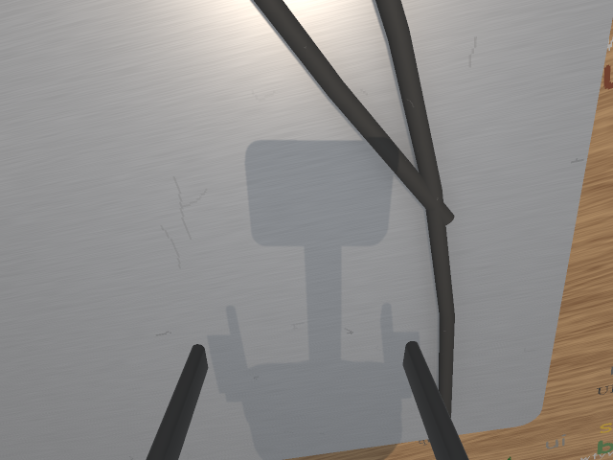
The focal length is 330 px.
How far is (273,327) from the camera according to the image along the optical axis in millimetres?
151

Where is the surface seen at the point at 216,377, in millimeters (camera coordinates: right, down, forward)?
(-45, 74, 165)

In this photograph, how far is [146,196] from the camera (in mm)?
122

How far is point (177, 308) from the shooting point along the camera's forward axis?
145mm

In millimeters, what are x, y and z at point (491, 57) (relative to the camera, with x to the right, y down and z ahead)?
(59, -54, 103)

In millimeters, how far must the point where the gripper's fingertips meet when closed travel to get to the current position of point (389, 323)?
59

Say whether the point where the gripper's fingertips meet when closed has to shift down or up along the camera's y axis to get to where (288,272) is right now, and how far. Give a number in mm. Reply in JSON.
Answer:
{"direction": "up", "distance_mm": 23}

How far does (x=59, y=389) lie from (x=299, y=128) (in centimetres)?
17.8

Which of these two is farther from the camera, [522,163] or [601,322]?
[601,322]

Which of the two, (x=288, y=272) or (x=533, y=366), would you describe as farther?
(x=533, y=366)

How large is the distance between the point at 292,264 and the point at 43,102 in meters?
0.102

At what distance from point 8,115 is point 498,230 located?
181mm

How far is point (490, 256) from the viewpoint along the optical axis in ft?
0.447

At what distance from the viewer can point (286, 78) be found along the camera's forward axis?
4.13 inches

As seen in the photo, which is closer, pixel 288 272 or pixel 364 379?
pixel 288 272

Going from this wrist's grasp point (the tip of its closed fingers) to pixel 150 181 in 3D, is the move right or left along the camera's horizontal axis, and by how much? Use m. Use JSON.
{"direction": "left", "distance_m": 0.056}

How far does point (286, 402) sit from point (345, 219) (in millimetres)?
109

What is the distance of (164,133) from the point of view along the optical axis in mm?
112

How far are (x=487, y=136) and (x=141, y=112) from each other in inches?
4.65

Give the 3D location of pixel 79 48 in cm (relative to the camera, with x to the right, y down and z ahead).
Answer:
(-6.9, -5.6, 10.0)

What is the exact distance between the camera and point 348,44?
0.331ft

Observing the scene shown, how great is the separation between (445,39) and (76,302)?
0.174 m

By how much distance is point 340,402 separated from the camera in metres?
0.176

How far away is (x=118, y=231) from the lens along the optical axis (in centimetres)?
12.8

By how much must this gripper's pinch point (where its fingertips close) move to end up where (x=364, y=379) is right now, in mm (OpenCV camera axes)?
(30, 36, 61)
